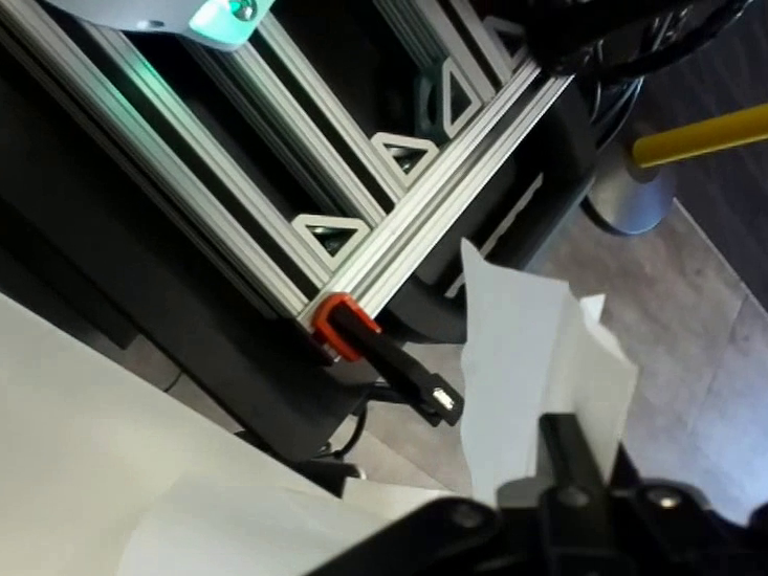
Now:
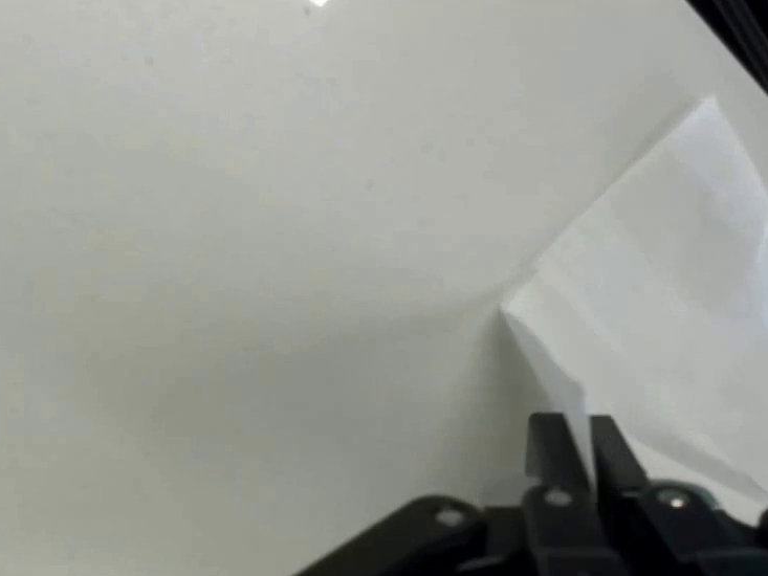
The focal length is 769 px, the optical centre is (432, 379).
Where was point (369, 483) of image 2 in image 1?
out of view
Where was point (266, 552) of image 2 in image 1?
out of view
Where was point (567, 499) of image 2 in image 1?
on the gripper
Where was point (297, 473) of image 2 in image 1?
out of view
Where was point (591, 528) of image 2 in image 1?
on the gripper
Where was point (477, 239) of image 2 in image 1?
out of view
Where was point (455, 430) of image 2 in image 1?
out of view
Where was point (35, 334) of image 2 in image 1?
out of view
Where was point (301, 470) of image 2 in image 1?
out of view
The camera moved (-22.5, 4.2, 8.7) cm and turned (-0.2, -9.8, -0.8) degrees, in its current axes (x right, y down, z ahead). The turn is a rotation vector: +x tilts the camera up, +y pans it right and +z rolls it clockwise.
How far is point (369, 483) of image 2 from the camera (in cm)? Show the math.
In image 1: out of view, so can't triangulate
Depth by eye ~ 17.7 cm
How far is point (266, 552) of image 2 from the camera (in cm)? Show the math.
In image 1: out of view, so can't triangulate
Depth by eye ~ 16.8 cm
